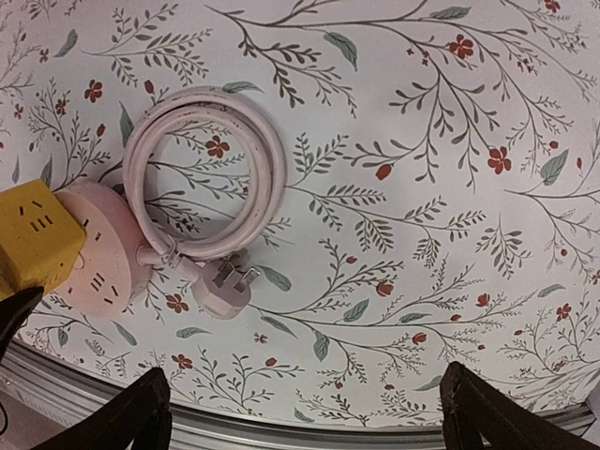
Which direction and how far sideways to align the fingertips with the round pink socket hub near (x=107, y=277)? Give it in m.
Approximately 0.132m to the left.
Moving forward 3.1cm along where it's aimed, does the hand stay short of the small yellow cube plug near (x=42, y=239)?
yes
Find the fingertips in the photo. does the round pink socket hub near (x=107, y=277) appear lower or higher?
In the photo, the round pink socket hub near (x=107, y=277) appears higher than the fingertips.
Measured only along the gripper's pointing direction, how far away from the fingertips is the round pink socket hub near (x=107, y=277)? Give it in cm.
Around 9.3cm forward.
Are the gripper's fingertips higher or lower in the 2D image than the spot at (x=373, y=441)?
The gripper's fingertips are higher in the 2D image.
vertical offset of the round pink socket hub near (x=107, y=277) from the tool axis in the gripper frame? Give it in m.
Shift 0.024m down.
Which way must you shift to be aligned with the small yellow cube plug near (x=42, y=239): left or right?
Confirmed: left.
